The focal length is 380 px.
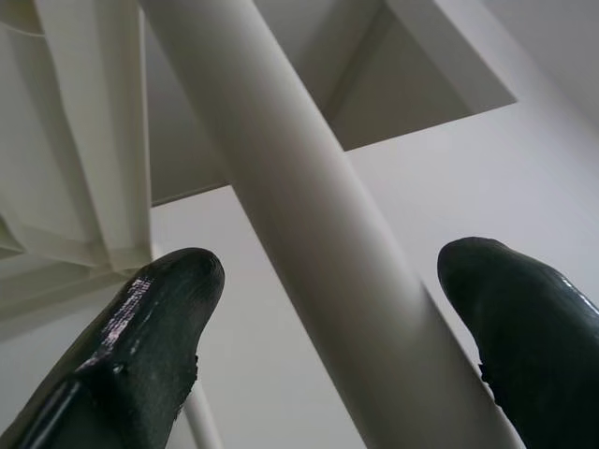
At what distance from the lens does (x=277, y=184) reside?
0.081m

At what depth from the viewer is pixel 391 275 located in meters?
0.080

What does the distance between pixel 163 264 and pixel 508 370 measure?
2.75 inches

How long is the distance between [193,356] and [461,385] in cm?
5.5

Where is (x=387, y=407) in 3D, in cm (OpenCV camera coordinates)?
(1.7, 3.6, 7.2)

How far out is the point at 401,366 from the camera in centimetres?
7.3

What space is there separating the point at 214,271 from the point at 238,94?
0.138 feet

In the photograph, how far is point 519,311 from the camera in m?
0.069

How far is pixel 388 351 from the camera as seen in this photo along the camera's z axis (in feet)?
0.241

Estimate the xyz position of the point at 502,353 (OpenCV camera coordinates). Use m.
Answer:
(0.038, 0.025, 0.070)

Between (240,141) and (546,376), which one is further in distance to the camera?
(240,141)

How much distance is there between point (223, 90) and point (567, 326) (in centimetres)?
8.2

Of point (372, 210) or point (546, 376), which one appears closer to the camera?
point (546, 376)

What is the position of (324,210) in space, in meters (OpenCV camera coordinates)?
(0.005, -0.002, 0.080)

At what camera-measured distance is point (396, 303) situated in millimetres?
77

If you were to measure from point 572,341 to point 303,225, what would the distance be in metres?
0.050

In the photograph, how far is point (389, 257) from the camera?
82 mm

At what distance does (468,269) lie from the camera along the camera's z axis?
3.24 inches

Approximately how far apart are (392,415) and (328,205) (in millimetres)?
43

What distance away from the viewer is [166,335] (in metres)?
0.068

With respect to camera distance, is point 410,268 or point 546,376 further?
point 410,268
